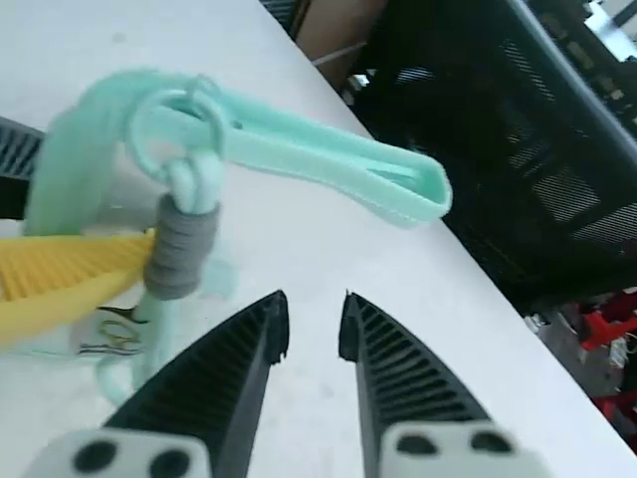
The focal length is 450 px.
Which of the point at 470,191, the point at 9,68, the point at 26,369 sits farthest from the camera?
the point at 470,191

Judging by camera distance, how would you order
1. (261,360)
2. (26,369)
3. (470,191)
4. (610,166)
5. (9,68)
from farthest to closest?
(470,191), (610,166), (9,68), (26,369), (261,360)

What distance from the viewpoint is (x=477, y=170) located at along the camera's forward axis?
598mm

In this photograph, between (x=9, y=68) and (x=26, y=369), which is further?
(x=9, y=68)

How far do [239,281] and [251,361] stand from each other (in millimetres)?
249

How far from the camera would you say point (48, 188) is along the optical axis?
13.8 centimetres

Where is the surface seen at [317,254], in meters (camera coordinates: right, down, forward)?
(-0.010, 0.014, 0.398)

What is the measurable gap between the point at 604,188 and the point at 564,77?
0.135 meters

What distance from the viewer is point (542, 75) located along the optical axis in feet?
1.455

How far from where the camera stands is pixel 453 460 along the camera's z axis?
0.072 meters

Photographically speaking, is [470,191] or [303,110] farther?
[470,191]

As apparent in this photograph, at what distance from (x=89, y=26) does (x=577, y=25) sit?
101.4cm

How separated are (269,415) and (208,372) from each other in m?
0.229

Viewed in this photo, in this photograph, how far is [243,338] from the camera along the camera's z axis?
0.370ft

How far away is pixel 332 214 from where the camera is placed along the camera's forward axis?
431 mm

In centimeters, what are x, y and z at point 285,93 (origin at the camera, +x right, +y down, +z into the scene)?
(-4.6, -15.7, 48.2)

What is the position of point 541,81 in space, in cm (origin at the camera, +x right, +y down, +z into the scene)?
(21.3, -15.8, 45.0)

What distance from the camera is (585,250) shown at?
1.813 ft

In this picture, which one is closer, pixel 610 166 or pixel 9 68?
pixel 9 68

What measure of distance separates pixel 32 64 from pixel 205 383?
36.5cm

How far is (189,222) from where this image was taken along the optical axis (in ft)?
0.416

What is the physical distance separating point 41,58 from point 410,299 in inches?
14.67

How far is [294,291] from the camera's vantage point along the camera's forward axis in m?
0.367
